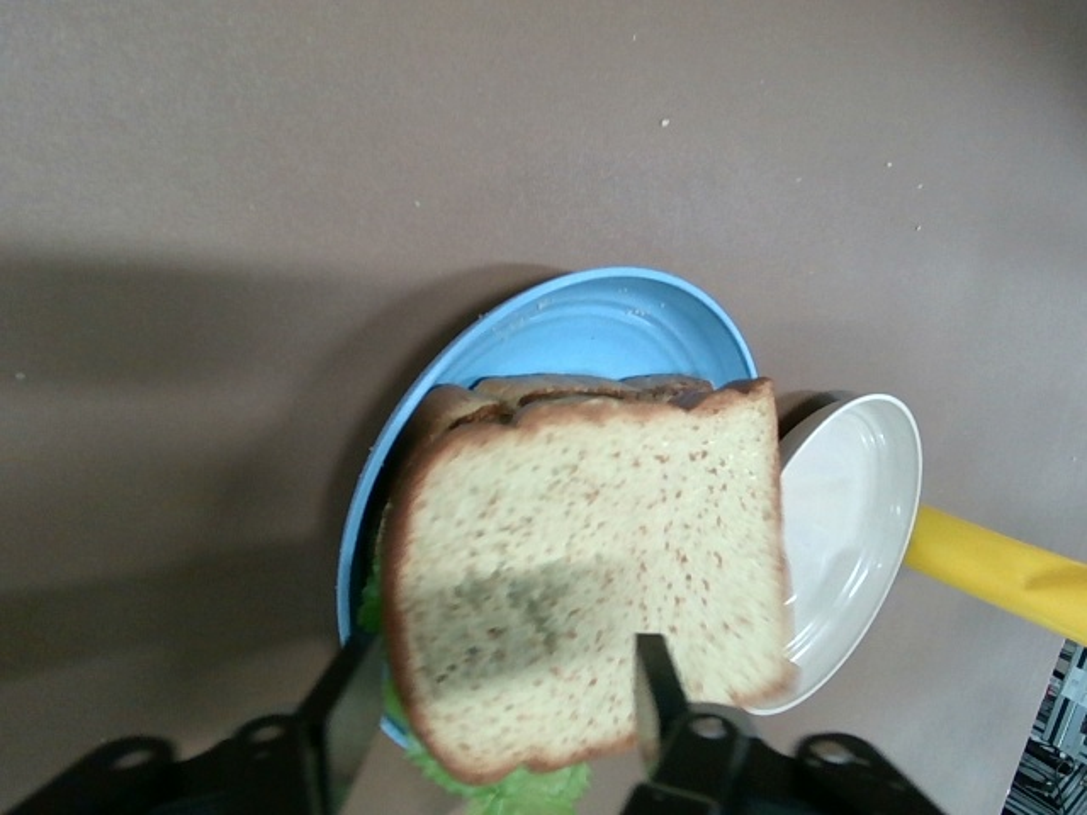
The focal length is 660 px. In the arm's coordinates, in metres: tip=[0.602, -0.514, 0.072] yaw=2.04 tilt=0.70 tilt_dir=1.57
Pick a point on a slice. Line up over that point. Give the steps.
Slice: pixel (571, 527)
Spot straight below the gripper: (461, 617)
Error right in the picture ≈ 0.038 m
Error up in the picture ≈ 0.015 m
Picture right, in the arm's axes = (cos(yaw), sin(yaw)) = (cos(2.04), sin(2.04)) = (-0.452, 0.892)
Picture up, in the arm's axes = (-sin(yaw), cos(yaw)) = (-0.892, -0.452)
Move = error right · picture right + error up · picture up = 0.038 · (-0.452, 0.892) + 0.015 · (-0.892, -0.452) = (-0.031, 0.027) m
Target = tip + move = (0.602, -0.514) + (-0.031, 0.027) = (0.571, -0.487) m
Length of the move = √((-0.031)² + 0.027²) = 0.041 m
Lined up already (within 0.02 m)? 0.041 ≥ 0.02, so no
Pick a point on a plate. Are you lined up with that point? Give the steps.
Plate: pixel (851, 459)
Spot straight below the gripper: (461, 617)
Error right in the picture ≈ 0.299 m
Error up in the picture ≈ -0.062 m (measured in the arm's xy plane; from this camera angle, the point appears above the landing spot)
Picture right, in the arm's axes = (cos(yaw), sin(yaw)) = (cos(2.04), sin(2.04)) = (-0.452, 0.892)
Picture up, in the arm's axes = (-sin(yaw), cos(yaw)) = (-0.892, -0.452)
Move = error right · picture right + error up · picture up = 0.299 · (-0.452, 0.892) + (-0.062) · (-0.892, -0.452) = (-0.080, 0.295) m
Target = tip + move = (0.602, -0.514) + (-0.080, 0.295) = (0.522, -0.219) m
Length of the move = √((-0.080)² + 0.295²) = 0.306 m
Lined up (within 0.02 m)? 0.306 ≥ 0.02, so no
